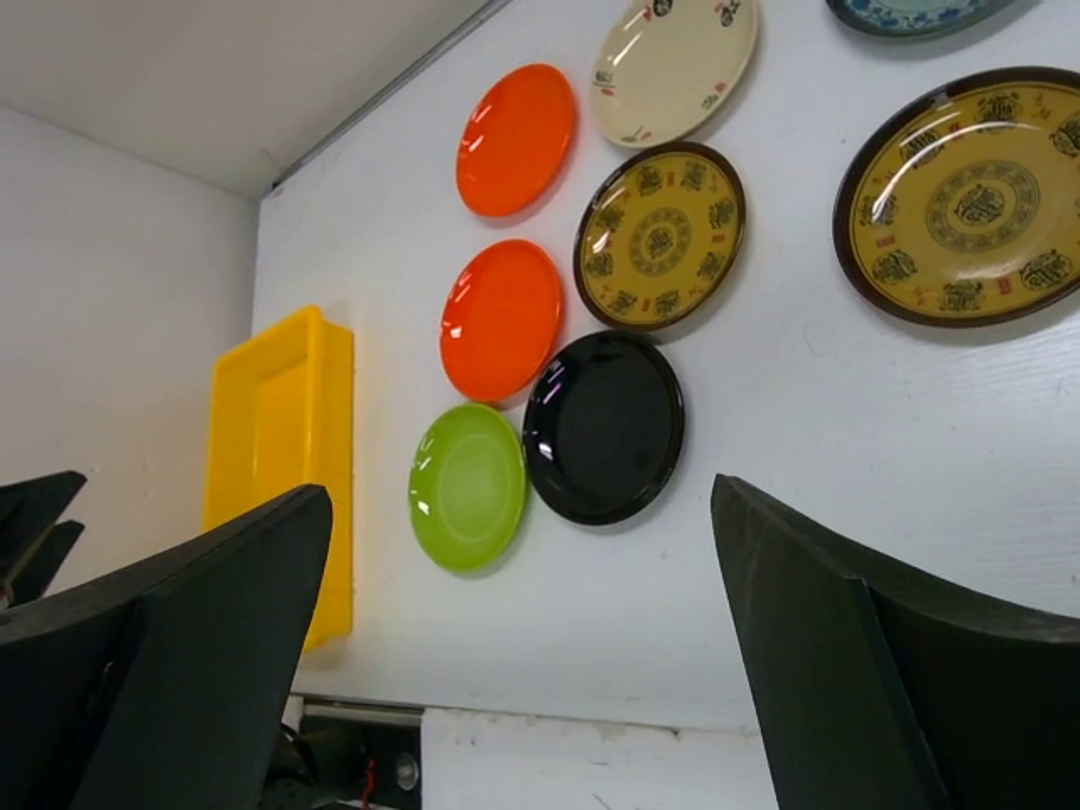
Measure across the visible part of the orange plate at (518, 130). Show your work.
Actual span ~ 14.7 cm
Edge pixels: (480, 213), (552, 68)
Span in pixels = sqrt((552 - 480)**2 + (213 - 68)**2) = 162 px
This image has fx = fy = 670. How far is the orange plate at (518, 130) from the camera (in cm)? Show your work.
Distance from the camera = focal length * actual span / span in pixels = 670 * 14.7 / 162 = 60.8 cm
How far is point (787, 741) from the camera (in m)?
0.105
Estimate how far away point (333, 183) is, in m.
0.874
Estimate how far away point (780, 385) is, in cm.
43.9
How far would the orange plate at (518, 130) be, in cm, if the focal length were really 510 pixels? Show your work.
Distance from the camera = focal length * actual span / span in pixels = 510 * 14.7 / 162 = 46.3 cm
